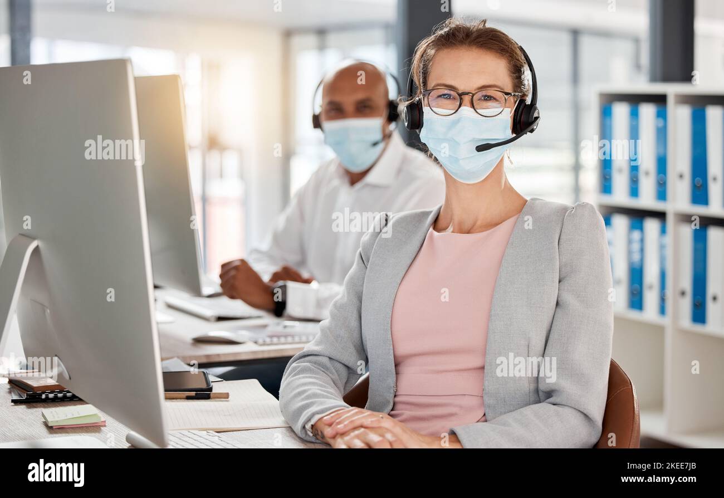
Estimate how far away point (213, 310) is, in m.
2.334
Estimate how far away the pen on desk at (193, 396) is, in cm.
145.2
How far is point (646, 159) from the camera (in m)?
3.139
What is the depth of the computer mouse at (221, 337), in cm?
192.9
